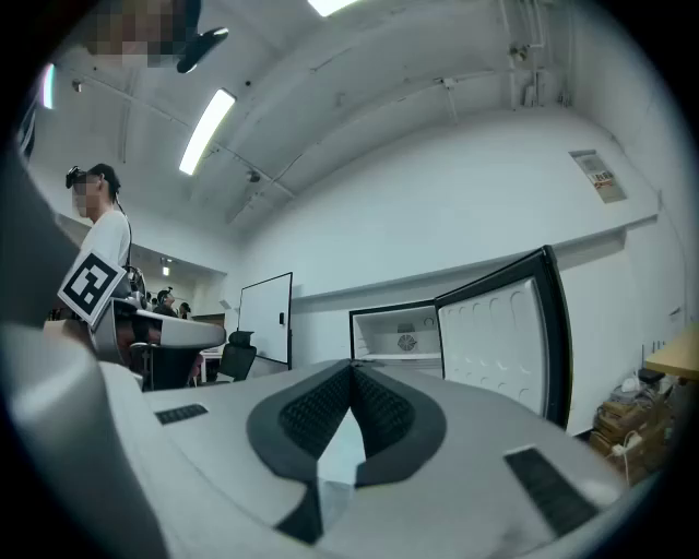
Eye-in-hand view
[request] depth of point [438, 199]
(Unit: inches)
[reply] Approximately 45.6 inches
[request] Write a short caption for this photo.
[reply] Robot gripper facing an open fridge
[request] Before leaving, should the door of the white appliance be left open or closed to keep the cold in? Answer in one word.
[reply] Closed
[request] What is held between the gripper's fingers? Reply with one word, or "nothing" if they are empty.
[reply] Nothing
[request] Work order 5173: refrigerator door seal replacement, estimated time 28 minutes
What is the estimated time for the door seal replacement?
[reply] The estimated time is 28 minutes.
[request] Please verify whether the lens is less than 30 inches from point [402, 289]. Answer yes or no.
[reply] No
